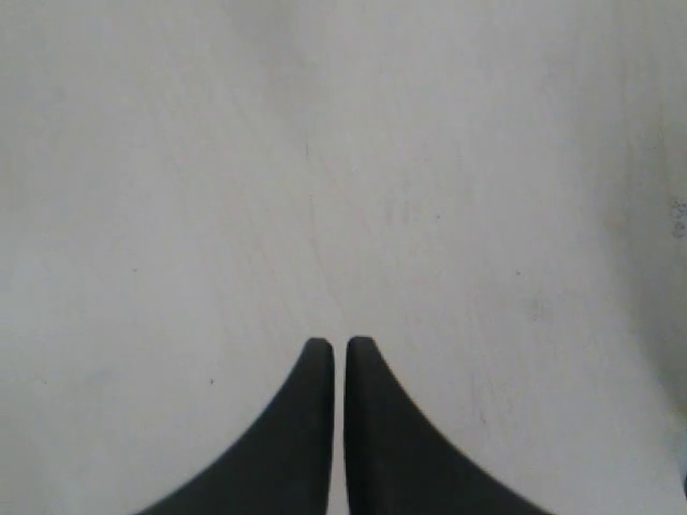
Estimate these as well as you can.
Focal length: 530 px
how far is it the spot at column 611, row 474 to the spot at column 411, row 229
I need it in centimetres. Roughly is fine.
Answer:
About 8cm.
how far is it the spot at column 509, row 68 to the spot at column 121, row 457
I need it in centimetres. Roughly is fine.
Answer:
About 18cm.
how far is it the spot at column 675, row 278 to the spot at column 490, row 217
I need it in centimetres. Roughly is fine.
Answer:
About 5cm.
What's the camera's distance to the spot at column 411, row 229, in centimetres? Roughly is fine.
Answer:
About 15cm.
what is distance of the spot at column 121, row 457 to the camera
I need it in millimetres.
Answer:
About 186mm.
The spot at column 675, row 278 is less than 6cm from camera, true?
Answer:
No.
